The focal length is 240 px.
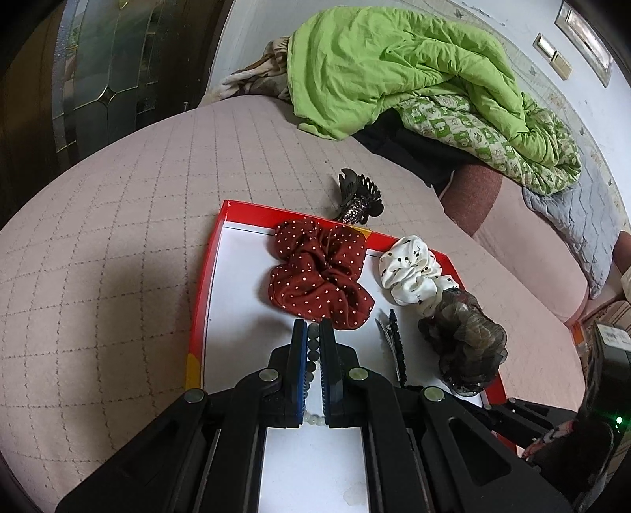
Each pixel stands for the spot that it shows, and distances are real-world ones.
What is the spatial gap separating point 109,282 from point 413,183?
0.508 meters

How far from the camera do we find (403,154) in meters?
0.467

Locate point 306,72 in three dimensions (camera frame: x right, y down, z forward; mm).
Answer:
(-15, -378, 370)

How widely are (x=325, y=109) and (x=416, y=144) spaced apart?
0.223 m

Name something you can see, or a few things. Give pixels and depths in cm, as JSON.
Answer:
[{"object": "quilted pink bed cover", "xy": [118, 221], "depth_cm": 15.9}]

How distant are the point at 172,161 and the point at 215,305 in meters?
0.200

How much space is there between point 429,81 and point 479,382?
559mm

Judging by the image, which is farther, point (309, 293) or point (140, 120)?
point (140, 120)

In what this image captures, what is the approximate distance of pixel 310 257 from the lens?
170 mm

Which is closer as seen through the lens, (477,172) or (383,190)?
(383,190)

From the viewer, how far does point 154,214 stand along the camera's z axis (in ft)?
0.588

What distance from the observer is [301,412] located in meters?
0.067

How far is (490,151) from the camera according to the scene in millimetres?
390

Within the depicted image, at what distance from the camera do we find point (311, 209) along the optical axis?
0.269 metres

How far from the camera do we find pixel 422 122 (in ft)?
1.370

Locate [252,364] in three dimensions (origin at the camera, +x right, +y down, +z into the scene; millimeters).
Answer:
(-37, 61, 135)

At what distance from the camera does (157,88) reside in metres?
0.477

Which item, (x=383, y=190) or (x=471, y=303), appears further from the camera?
(x=383, y=190)
